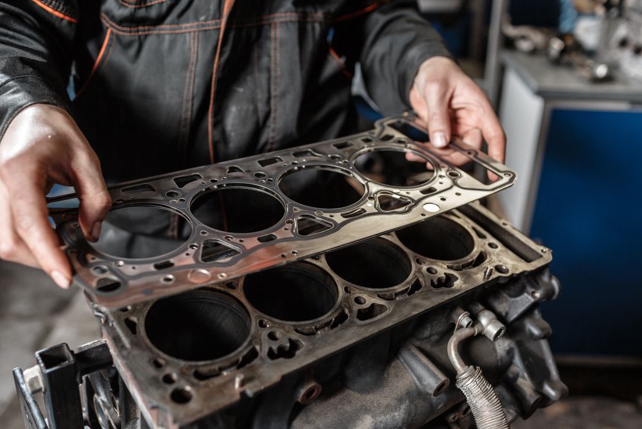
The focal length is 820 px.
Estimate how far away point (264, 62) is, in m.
0.83
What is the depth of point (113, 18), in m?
0.77
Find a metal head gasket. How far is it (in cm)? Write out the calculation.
Location: (274, 194)
Endpoints: (72, 262), (502, 165)
Apparent span = √((502 - 72)² + (262 - 165)²) = 441 px
Physical span ≈ 37.0 cm
Depth = focal length × physical span / apparent span = 820 × 37.0 / 441 = 68.8 cm
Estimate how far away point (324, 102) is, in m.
0.89
